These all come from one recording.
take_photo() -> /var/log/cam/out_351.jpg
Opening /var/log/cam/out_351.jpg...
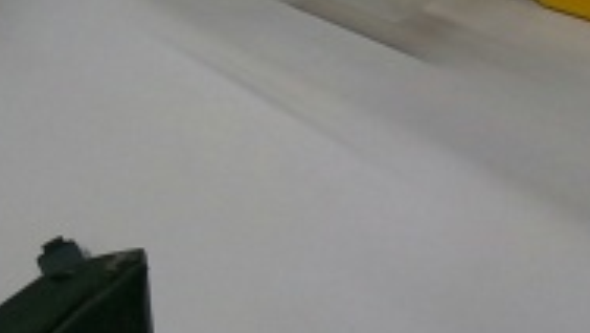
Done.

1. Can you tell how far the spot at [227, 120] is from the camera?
Roughly 30.9 centimeters
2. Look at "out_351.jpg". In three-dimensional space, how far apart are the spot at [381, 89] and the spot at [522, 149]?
Roughly 7.5 centimeters
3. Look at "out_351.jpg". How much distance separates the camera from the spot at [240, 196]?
Roughly 26.7 centimeters
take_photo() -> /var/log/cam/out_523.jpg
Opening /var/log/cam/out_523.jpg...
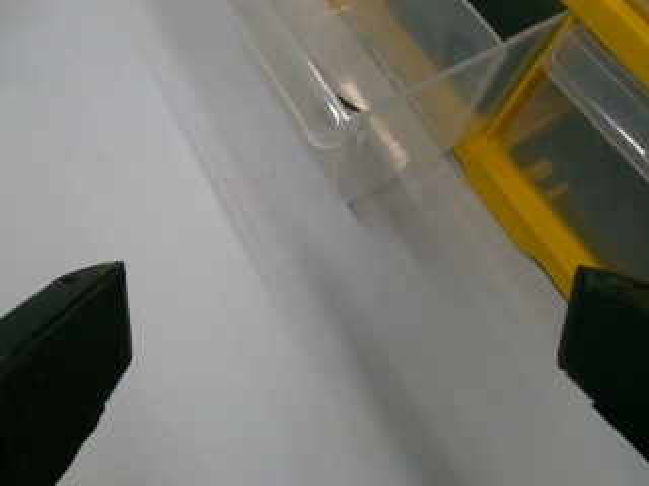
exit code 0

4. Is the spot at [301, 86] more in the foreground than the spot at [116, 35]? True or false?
True
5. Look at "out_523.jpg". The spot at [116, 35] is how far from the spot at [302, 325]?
Roughly 22.5 centimeters
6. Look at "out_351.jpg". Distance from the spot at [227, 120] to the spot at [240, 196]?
Roughly 5.3 centimeters
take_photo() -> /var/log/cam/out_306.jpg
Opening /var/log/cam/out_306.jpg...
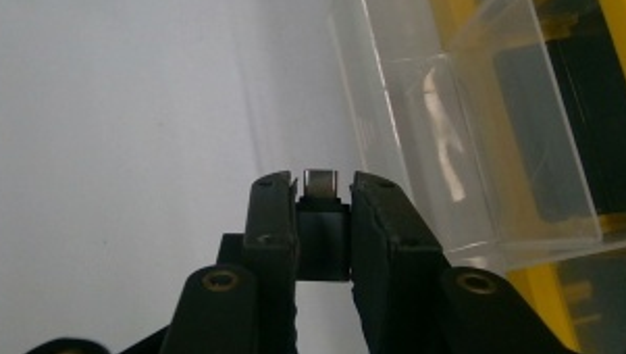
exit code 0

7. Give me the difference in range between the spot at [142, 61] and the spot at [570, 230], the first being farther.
Roughly 7.2 centimeters
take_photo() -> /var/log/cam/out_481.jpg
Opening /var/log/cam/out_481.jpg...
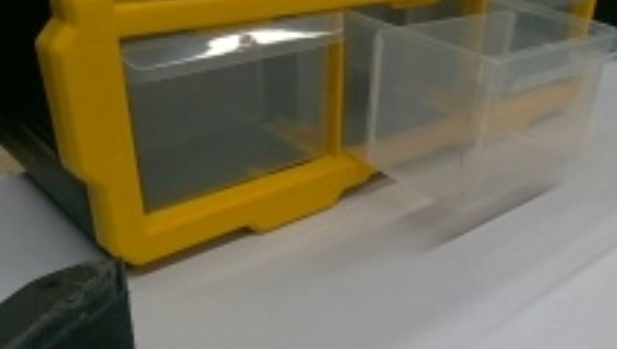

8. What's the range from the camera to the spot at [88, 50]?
Roughly 25.0 centimeters
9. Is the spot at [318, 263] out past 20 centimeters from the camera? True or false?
True
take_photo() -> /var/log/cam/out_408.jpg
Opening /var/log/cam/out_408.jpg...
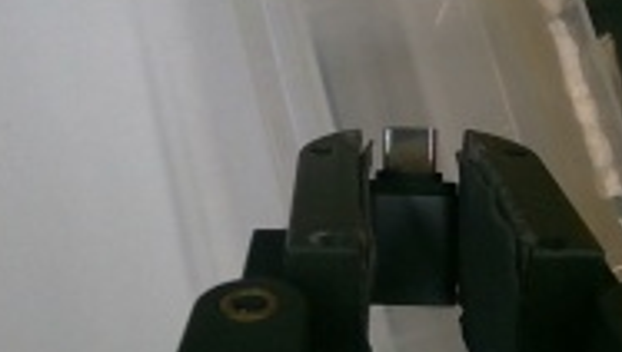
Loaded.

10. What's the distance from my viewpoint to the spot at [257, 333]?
Roughly 6.1 centimeters
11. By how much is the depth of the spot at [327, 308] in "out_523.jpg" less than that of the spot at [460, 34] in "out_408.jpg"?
3.8 centimeters
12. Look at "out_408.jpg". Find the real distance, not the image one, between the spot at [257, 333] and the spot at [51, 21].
Roughly 23.3 centimeters
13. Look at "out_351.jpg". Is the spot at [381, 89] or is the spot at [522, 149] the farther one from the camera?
The spot at [381, 89]
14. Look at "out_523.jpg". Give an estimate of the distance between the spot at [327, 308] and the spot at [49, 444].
Roughly 17.2 centimeters
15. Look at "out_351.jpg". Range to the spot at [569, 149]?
Roughly 23.8 centimeters
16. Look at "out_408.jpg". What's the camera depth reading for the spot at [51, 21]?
Roughly 26.4 centimeters
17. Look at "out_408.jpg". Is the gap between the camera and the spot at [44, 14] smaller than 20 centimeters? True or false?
False
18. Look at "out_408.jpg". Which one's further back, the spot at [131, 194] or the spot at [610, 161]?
The spot at [131, 194]
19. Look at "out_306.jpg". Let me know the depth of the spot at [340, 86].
Roughly 27.5 centimeters
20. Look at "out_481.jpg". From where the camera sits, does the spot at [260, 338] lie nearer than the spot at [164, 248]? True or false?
True
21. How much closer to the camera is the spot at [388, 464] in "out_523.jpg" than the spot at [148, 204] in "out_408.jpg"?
4.9 centimeters
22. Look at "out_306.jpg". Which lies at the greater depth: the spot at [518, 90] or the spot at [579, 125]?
The spot at [579, 125]
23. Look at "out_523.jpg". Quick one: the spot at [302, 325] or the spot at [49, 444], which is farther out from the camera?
The spot at [302, 325]
